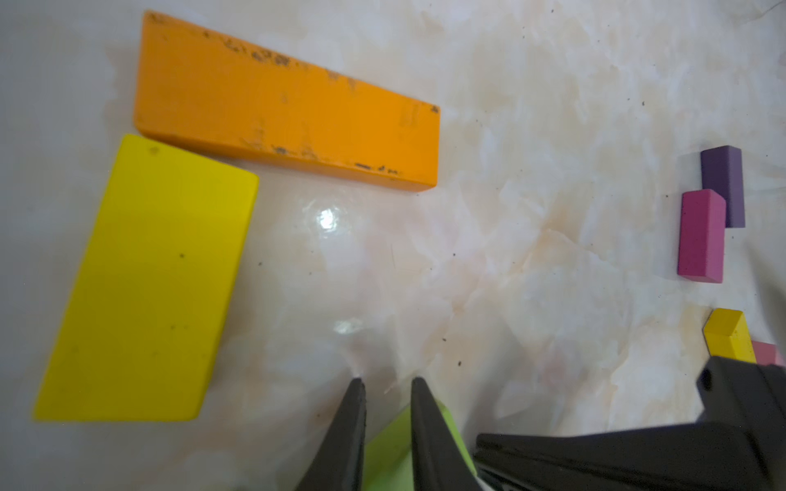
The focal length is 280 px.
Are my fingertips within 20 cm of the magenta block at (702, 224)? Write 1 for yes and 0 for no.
0
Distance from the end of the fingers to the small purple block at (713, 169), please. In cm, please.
30.4 cm in a straight line.
